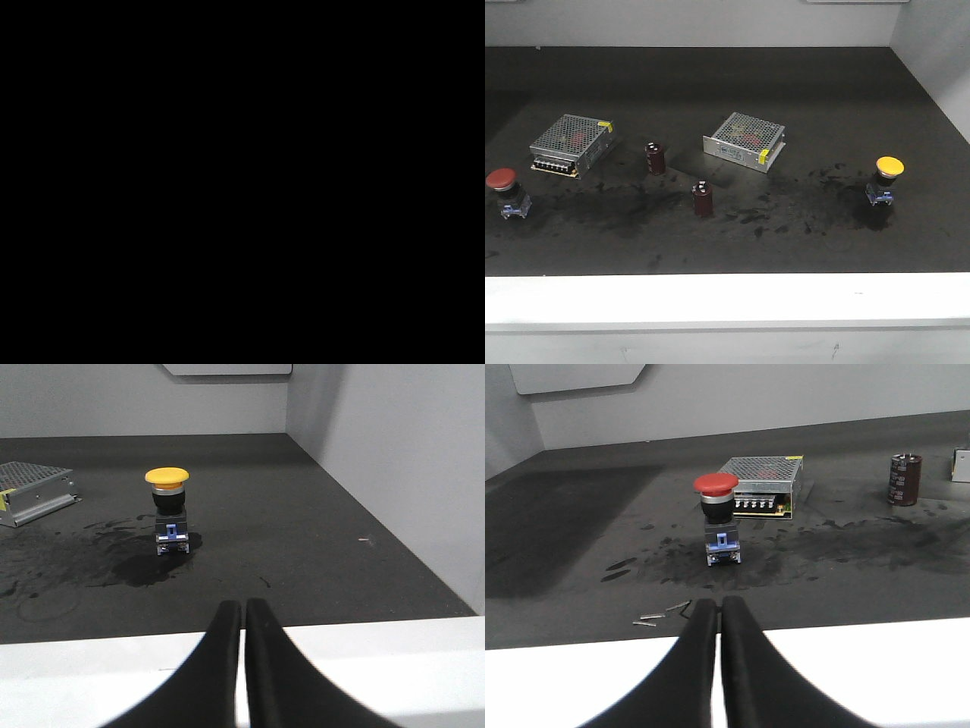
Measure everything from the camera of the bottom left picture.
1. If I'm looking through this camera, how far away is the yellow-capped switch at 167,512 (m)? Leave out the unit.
0.340
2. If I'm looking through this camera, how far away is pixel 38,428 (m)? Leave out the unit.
0.872
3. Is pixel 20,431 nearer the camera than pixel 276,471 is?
no
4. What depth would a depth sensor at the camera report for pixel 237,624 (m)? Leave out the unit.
0.099
